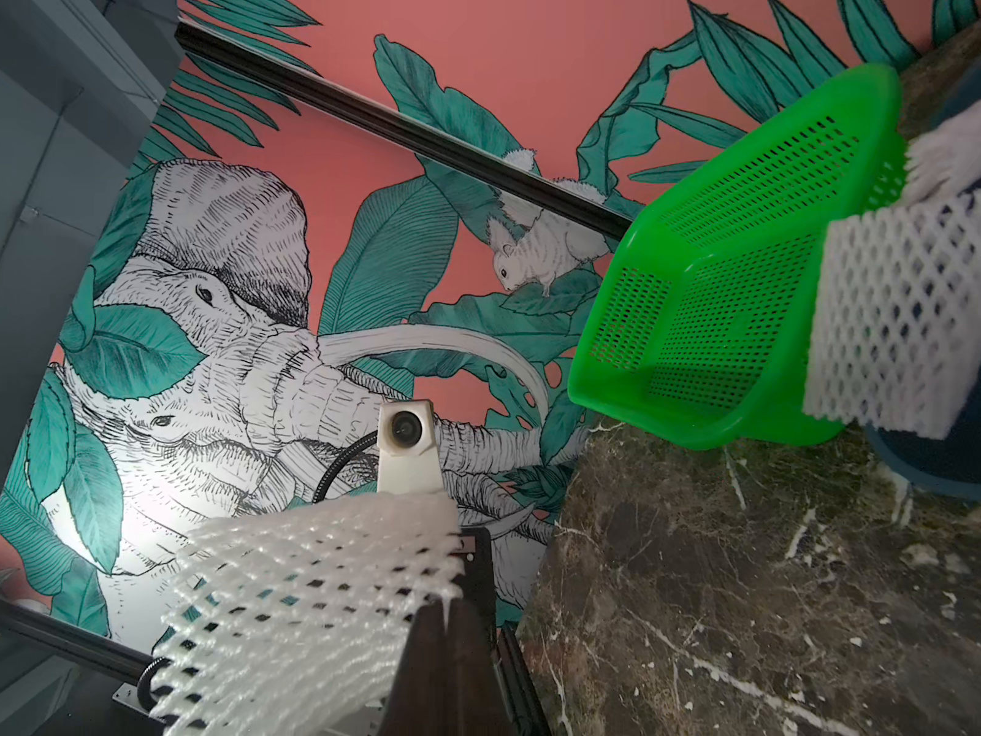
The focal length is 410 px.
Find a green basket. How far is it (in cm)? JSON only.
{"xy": [691, 356], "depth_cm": 48.9}
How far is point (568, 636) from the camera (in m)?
0.551
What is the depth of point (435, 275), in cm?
75.9
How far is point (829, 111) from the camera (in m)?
0.297
